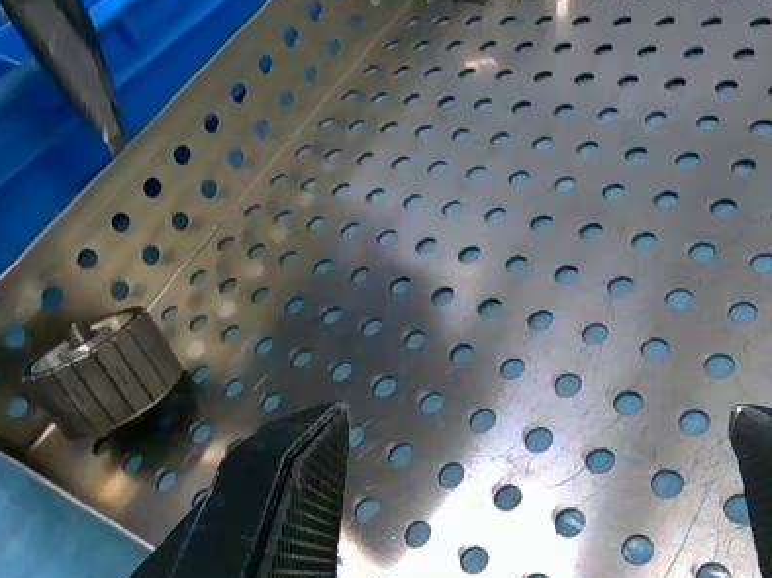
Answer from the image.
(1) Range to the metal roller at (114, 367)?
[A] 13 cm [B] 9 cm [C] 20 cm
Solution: C
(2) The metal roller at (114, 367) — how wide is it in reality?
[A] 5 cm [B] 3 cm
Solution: B
